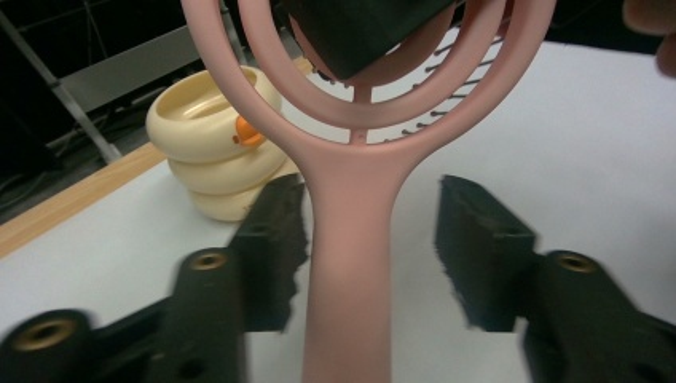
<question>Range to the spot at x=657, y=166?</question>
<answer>26.3 centimetres.</answer>
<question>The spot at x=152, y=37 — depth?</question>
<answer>162.6 centimetres.</answer>
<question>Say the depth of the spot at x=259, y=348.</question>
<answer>21.1 centimetres.</answer>
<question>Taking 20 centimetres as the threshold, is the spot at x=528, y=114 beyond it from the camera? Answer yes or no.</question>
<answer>Yes.</answer>
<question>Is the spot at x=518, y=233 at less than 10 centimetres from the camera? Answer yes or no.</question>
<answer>Yes.</answer>
